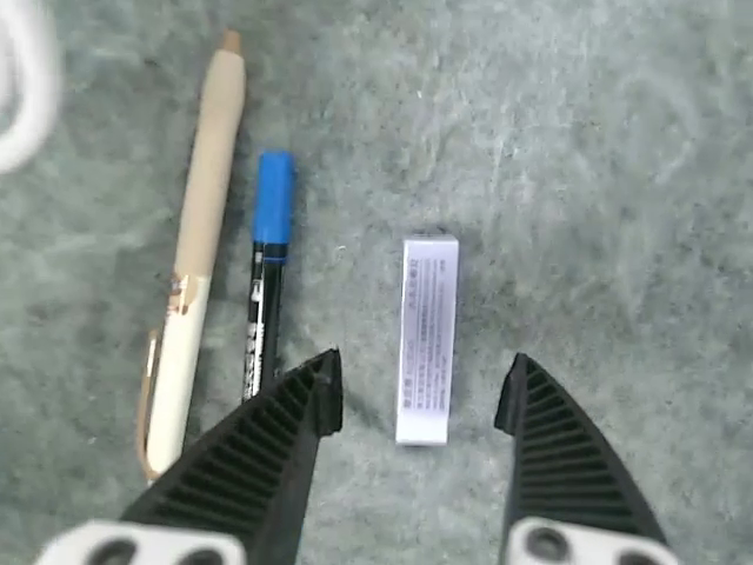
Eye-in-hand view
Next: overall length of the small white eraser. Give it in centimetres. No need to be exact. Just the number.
6
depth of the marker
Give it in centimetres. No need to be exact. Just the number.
16
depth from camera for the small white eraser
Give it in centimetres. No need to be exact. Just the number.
15
